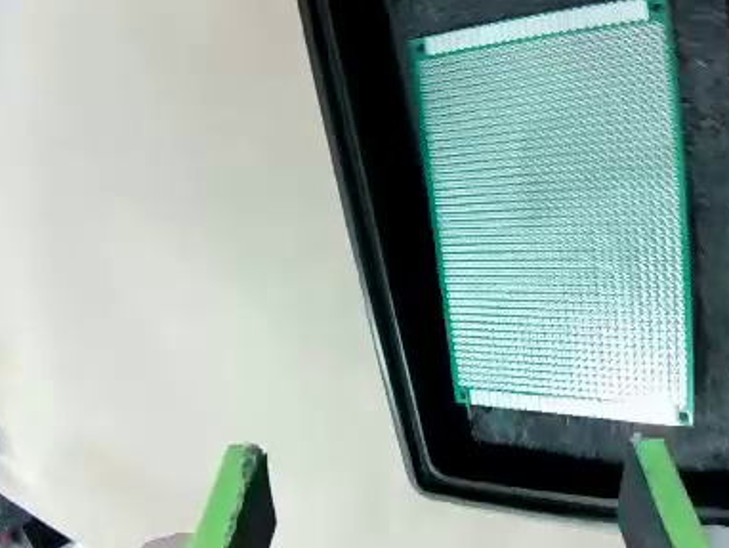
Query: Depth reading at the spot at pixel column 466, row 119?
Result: 20.0 centimetres.
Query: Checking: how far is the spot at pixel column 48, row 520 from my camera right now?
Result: 63.4 centimetres.
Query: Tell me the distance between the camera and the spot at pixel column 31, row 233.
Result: 42.7 centimetres.
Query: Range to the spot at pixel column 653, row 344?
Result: 18.5 centimetres.
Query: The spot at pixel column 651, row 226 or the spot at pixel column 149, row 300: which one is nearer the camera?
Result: The spot at pixel column 651, row 226.
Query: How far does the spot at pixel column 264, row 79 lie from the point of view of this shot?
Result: 25.6 centimetres.
